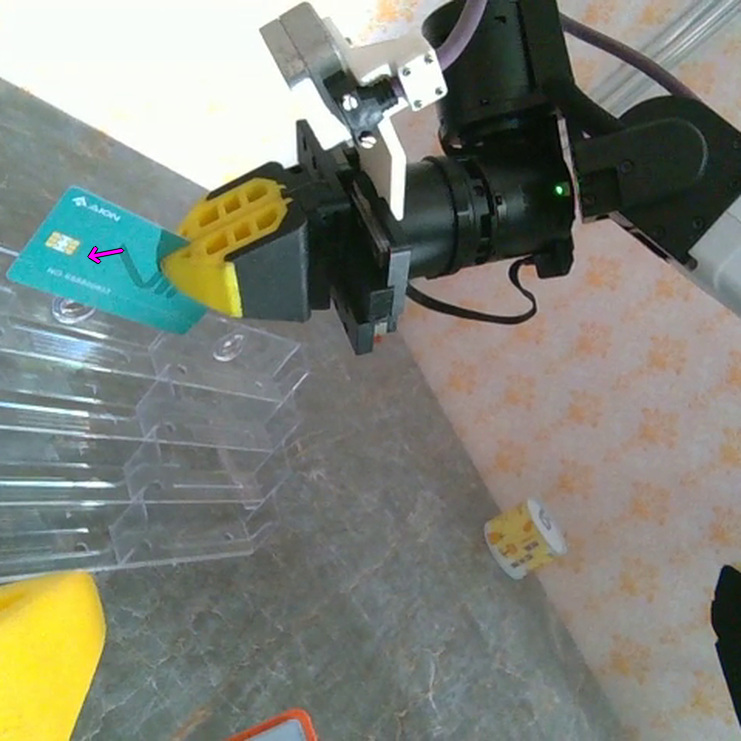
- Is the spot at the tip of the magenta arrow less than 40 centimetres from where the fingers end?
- Yep
